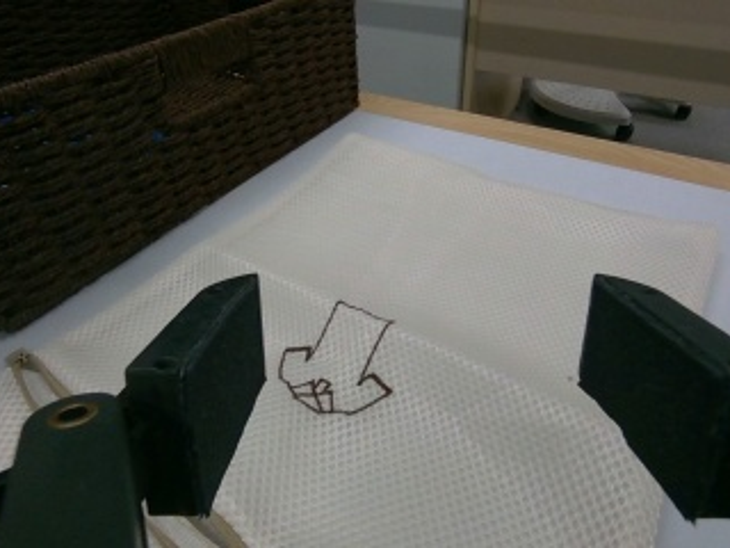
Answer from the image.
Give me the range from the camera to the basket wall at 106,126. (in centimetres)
Roughly 29.1 centimetres from the viewpoint.
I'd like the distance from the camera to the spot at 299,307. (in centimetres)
27.9 centimetres or so.
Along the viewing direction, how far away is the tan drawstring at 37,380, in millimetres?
Somewhere near 251 millimetres.
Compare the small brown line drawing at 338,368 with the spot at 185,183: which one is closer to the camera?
Pretty sure it's the small brown line drawing at 338,368.
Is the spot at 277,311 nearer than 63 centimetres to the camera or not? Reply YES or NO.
YES
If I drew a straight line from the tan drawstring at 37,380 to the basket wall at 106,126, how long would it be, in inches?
Roughly 5.7 inches.
